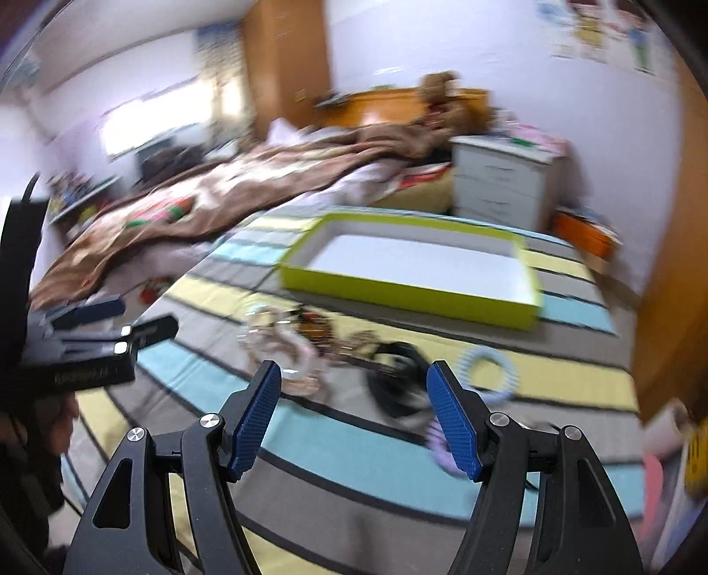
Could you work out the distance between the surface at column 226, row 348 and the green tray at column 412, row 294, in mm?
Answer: 188
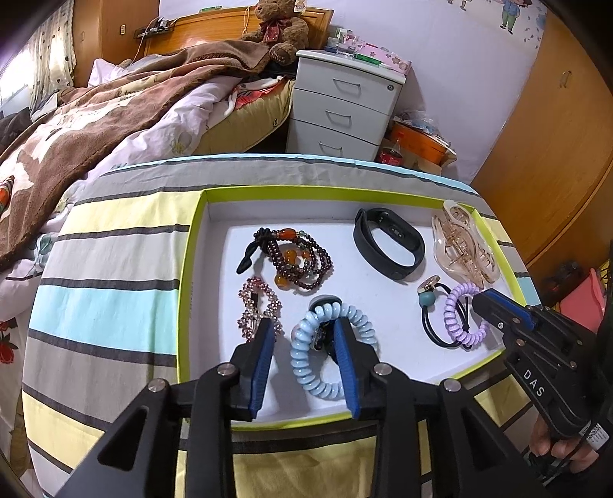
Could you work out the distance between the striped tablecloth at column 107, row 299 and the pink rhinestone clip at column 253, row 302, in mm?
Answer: 114
